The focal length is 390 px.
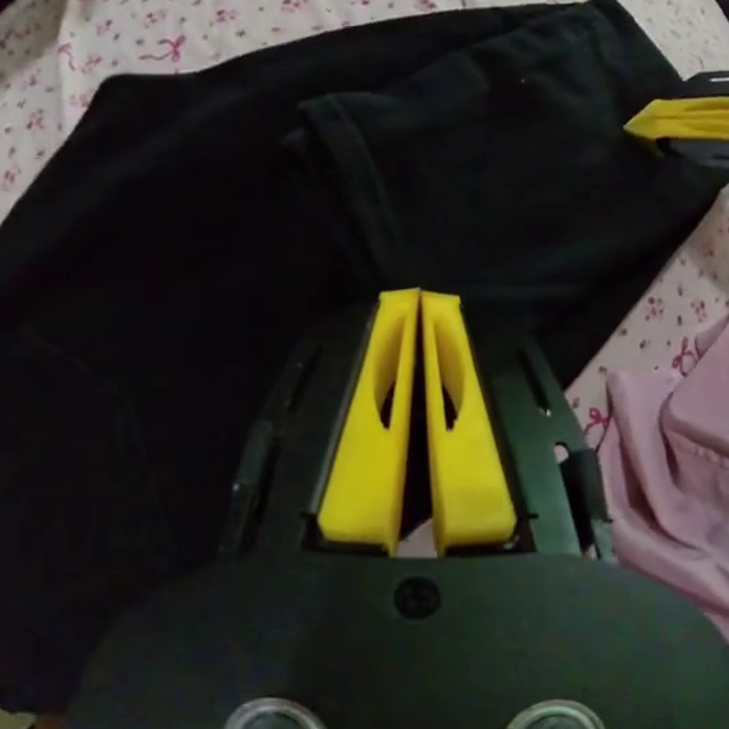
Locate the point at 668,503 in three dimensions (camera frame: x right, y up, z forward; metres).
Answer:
(0.234, -0.123, 0.240)

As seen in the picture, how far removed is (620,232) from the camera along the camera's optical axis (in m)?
0.237

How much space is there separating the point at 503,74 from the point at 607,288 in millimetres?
182

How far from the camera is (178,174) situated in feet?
0.662

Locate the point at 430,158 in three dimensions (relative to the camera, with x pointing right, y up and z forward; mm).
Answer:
(40, 130, 219)

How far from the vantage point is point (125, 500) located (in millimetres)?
203

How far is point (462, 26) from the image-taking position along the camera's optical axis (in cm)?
22.5

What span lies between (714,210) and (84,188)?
55.2 cm

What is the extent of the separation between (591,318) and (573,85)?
19.4 centimetres

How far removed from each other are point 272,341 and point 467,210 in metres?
0.147

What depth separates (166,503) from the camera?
0.677 feet

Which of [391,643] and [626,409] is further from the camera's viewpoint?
[626,409]

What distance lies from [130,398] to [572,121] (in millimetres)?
357

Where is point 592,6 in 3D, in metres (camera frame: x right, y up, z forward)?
(0.227, 0.366, 0.237)

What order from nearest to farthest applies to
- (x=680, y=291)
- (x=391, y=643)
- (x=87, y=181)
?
(x=391, y=643)
(x=87, y=181)
(x=680, y=291)

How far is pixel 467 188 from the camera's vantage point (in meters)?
0.225

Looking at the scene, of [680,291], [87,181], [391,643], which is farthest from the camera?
[680,291]

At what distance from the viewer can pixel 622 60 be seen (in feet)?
0.776

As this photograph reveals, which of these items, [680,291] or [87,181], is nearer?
[87,181]

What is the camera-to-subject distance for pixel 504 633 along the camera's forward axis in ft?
0.154

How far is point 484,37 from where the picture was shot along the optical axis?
0.227 m

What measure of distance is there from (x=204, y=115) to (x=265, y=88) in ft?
0.144

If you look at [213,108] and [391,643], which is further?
[213,108]
